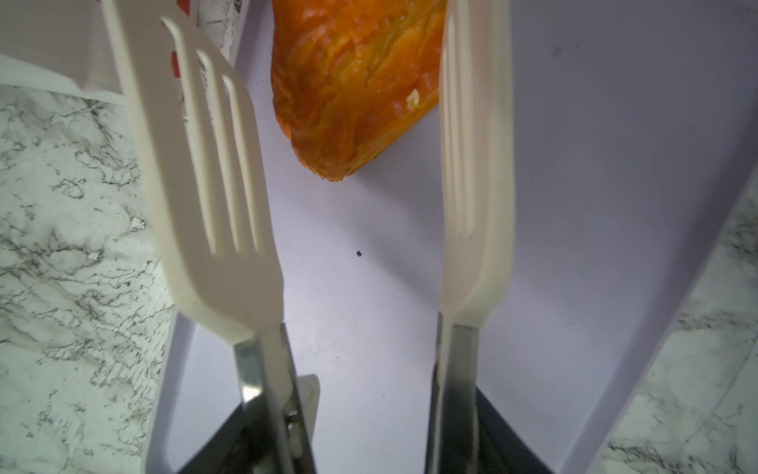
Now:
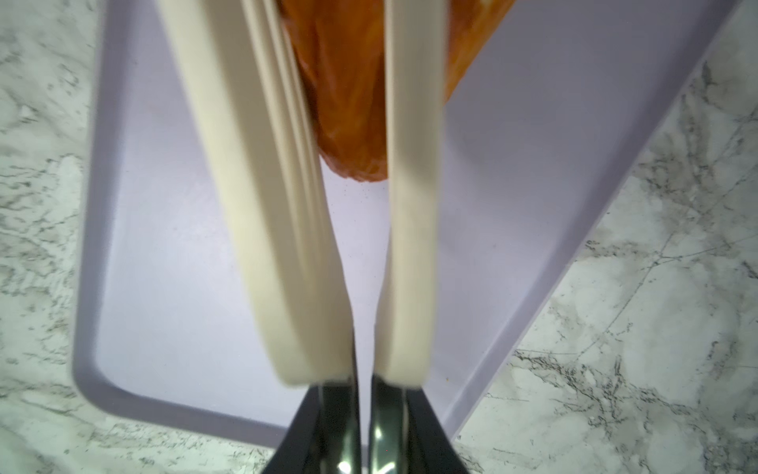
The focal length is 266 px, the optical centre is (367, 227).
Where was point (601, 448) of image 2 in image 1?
out of view
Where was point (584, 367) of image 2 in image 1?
[692, 460]
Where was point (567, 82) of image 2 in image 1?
[633, 161]
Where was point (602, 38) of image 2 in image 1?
[664, 120]
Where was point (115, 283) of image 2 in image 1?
[192, 373]
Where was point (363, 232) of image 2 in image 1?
[433, 314]
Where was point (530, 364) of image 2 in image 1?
[624, 456]
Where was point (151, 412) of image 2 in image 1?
out of view
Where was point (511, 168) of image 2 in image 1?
[583, 244]
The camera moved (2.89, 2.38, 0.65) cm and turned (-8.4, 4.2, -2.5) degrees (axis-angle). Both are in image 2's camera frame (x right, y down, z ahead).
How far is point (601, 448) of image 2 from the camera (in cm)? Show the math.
In image 1: out of view, so can't triangulate
Depth by eye ≈ 25.2 cm
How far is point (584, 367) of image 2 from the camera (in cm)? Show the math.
In image 1: (692, 460)
Lens distortion: small, but non-square pixels can throw off triangulation
Depth by eye ≈ 21.7 cm
